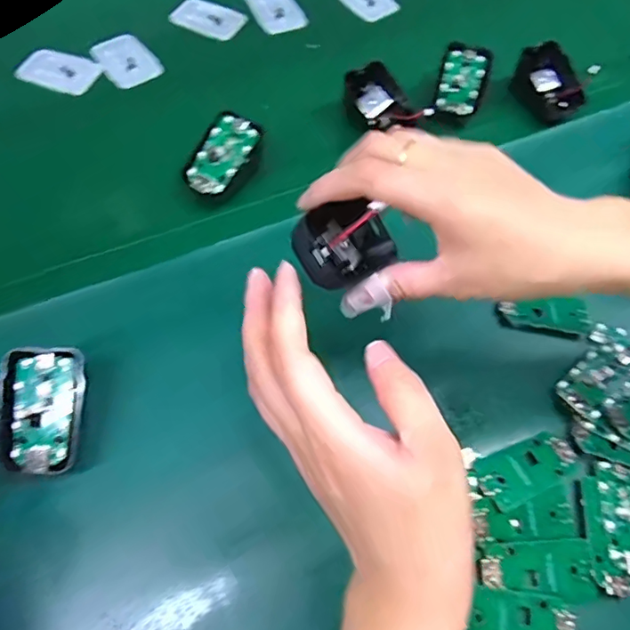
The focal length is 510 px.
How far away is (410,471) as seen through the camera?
0.614ft

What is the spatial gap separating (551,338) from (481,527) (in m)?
0.14

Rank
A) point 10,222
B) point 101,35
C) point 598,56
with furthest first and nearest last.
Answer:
point 598,56
point 101,35
point 10,222

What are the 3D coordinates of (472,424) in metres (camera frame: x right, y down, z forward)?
(0.101, 0.069, 0.326)

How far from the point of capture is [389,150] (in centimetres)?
25.1

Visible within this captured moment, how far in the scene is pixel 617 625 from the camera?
27.5cm

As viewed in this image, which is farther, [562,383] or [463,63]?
[463,63]

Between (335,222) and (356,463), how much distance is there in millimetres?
143

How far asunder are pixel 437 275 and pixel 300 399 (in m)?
0.10

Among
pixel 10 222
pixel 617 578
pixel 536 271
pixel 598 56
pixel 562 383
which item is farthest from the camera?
pixel 598 56

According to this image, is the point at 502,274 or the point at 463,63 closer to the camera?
the point at 502,274

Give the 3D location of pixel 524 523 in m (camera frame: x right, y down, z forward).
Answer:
(0.121, 0.121, 0.296)

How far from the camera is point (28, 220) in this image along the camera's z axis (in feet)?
1.48

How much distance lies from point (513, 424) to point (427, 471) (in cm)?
16.2

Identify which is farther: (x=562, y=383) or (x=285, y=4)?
(x=285, y=4)

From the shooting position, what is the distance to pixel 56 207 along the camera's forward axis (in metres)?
0.47

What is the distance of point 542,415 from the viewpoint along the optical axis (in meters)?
0.33

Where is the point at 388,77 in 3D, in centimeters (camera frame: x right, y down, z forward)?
(6.3, -20.5, 44.2)

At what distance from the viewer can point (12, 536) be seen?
0.942 feet

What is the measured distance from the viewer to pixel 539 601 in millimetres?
279

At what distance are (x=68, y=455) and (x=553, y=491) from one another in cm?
28.2

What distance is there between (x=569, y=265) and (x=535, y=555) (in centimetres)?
16.9

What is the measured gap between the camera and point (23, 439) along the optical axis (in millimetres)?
290
